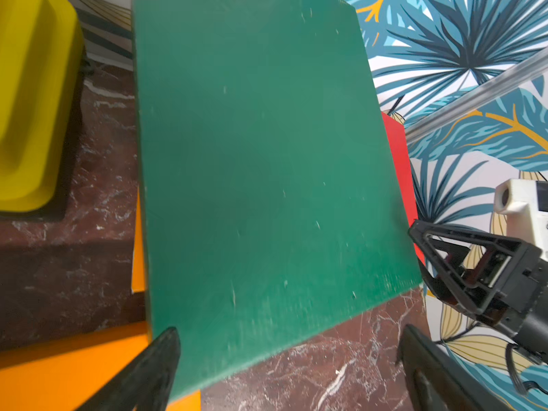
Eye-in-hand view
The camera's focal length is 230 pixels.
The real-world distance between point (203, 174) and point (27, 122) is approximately 132 mm.
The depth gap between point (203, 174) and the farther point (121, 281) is 161 mm.
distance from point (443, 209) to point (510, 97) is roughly 285 mm
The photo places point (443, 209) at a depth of 619 mm.
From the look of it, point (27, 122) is 171 mm from the camera.
